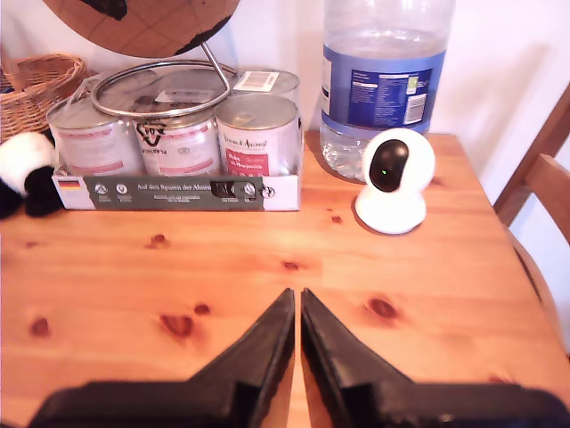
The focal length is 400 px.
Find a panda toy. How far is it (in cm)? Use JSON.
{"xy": [28, 160], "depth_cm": 52.4}
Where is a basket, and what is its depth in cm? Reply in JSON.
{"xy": [22, 104], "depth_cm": 55.5}
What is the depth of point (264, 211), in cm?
53.0
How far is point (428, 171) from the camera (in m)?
0.440
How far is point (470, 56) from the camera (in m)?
0.614
